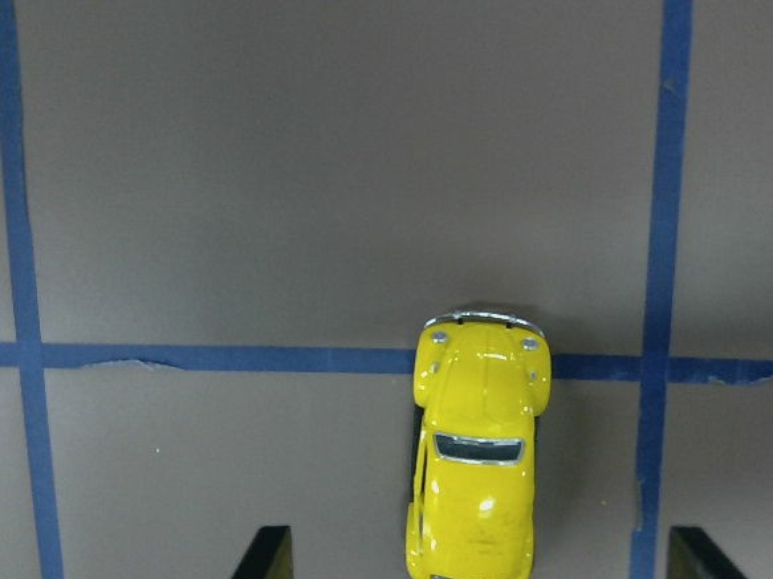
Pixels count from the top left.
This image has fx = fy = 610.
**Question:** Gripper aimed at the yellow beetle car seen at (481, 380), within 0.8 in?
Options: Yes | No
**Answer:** No

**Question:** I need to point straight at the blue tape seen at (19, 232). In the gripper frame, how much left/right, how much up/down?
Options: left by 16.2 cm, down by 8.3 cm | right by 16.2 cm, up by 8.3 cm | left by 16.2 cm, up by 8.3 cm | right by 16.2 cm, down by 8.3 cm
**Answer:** left by 16.2 cm, up by 8.3 cm

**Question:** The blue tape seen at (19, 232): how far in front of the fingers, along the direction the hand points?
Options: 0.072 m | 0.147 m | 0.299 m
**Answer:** 0.072 m

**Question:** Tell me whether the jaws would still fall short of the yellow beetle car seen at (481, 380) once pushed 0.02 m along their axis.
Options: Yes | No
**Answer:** Yes

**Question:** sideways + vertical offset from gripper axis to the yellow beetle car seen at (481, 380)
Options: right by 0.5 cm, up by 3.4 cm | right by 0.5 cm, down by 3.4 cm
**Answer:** right by 0.5 cm, up by 3.4 cm

